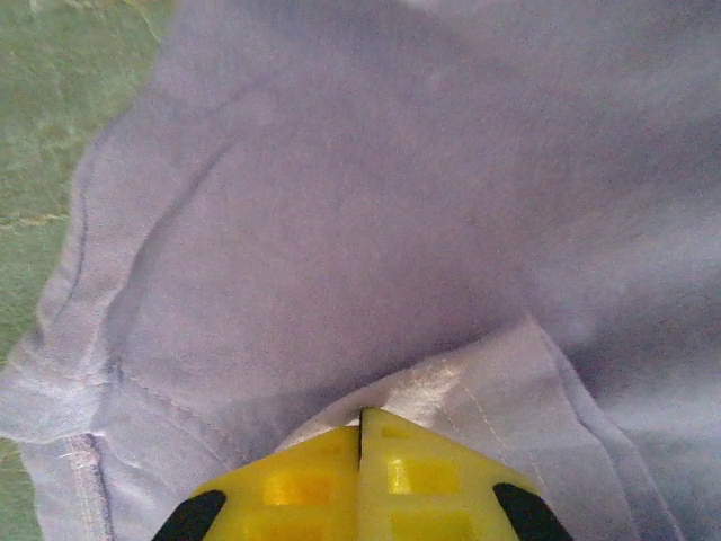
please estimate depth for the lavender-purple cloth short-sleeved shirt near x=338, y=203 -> 10 centimetres
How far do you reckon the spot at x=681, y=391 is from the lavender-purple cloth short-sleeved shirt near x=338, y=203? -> 9 centimetres
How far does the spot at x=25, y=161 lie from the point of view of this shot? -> 10 centimetres
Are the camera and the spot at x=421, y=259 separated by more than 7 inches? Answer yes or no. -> No
